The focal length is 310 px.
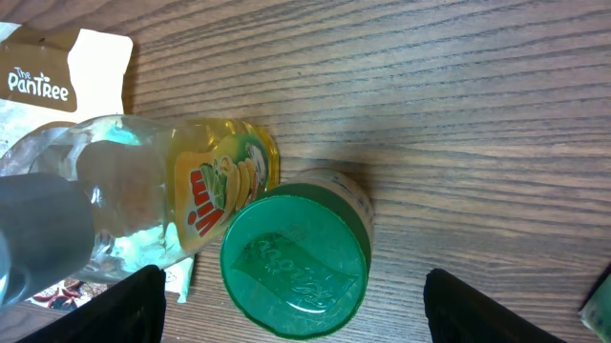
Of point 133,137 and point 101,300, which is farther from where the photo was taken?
point 133,137

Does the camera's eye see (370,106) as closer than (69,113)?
Yes

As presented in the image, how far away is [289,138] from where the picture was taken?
211 mm

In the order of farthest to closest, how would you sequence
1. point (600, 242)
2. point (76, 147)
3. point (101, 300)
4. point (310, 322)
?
1. point (600, 242)
2. point (310, 322)
3. point (76, 147)
4. point (101, 300)

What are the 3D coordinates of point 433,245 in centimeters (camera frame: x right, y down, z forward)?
(8.4, 4.8, 19.7)

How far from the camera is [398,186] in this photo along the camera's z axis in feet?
0.648

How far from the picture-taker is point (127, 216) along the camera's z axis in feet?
0.305

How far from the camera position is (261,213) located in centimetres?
13.2

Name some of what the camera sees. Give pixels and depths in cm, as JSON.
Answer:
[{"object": "green-lidded jar", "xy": [293, 265], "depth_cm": 13.2}, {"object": "yellow bottle", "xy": [206, 186], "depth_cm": 12.6}]

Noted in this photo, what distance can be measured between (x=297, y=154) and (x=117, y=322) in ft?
0.499

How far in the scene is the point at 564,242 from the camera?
0.178 meters

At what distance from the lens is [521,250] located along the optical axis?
7.25 inches

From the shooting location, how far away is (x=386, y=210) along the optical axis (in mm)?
201

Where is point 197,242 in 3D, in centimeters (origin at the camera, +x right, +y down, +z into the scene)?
(-4.3, 2.9, 12.5)

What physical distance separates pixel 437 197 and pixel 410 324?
0.290ft

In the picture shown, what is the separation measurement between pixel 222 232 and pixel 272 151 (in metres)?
0.071

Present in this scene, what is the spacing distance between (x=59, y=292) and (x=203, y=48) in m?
0.225

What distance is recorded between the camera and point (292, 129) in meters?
0.210
